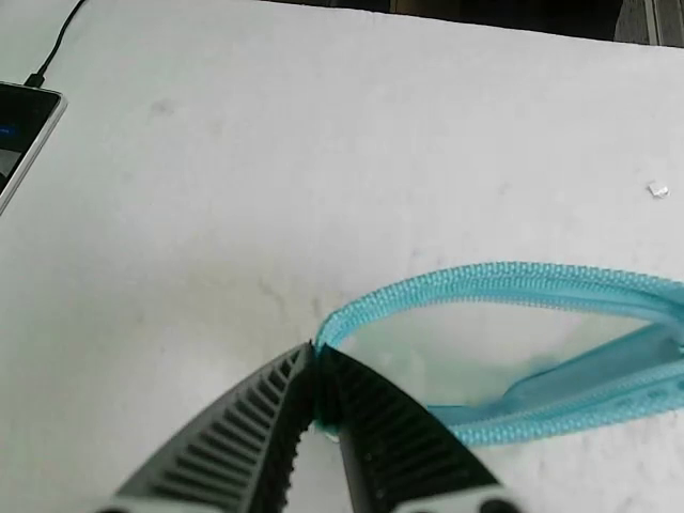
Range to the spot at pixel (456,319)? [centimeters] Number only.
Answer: 28.8
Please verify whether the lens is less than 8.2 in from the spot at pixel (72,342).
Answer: No.
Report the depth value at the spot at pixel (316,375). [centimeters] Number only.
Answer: 12.8
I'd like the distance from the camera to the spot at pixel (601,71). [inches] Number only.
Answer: 12.7
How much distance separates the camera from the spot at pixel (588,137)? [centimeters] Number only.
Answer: 31.7
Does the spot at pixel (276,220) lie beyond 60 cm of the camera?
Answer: No.
